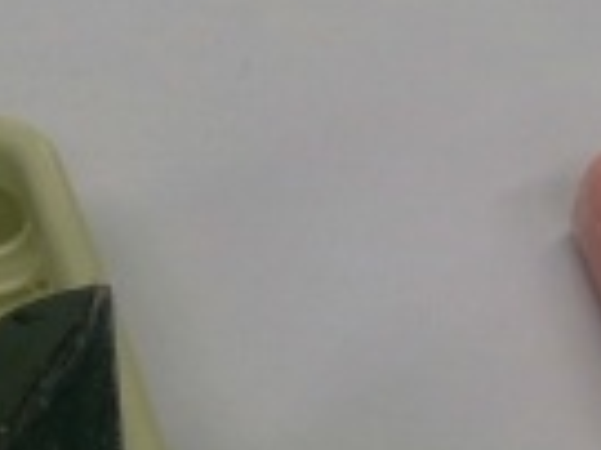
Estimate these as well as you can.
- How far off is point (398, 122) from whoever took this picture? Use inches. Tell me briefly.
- Close to 10.3 in.
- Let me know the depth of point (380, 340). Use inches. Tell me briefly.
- Its depth is about 8.5 in.
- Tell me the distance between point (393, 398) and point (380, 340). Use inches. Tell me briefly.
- approx 0.6 in
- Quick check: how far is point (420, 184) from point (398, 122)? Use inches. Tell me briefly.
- Close to 0.9 in.
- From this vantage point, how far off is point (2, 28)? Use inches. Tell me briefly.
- I'd say 11.1 in.
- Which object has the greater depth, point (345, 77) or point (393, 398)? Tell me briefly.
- Point (345, 77) is more distant.
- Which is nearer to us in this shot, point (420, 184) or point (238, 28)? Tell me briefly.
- Point (420, 184) is in front.
